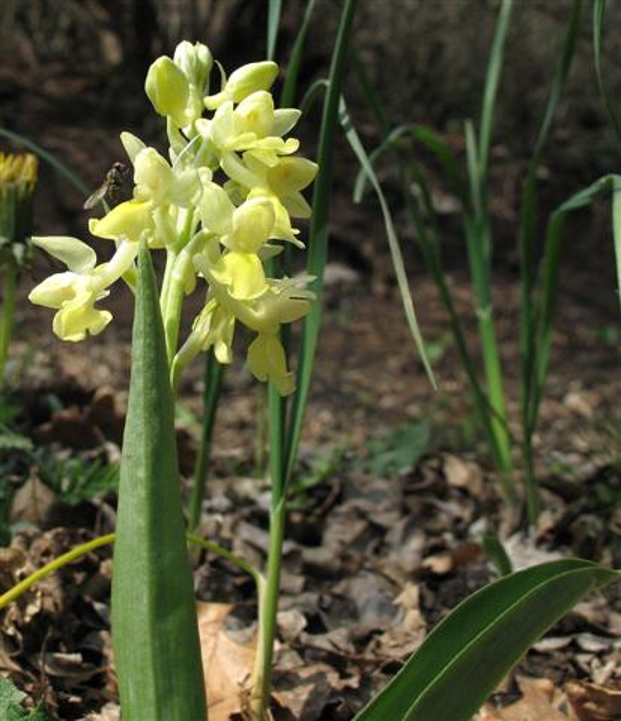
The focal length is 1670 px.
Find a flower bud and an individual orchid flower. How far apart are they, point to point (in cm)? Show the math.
Flower bud: at (244, 83), depth ≈ 30.3 cm
Individual orchid flower: at (80, 286), depth ≈ 29.9 cm
Difference in the image plane ≈ 4.7 cm
Depth difference = 30.3 - 29.9 = 0.4 cm
Straight-line distance = √(difference in the image plane² + depth difference²) = √(4.7² + 0.4²) = 4.7 cm
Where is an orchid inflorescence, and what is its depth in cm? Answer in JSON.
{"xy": [202, 217], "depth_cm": 28.9}
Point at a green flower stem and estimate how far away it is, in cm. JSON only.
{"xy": [205, 436], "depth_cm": 39.5}
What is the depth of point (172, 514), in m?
0.274
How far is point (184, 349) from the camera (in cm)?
29.9
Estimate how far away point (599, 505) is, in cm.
48.0
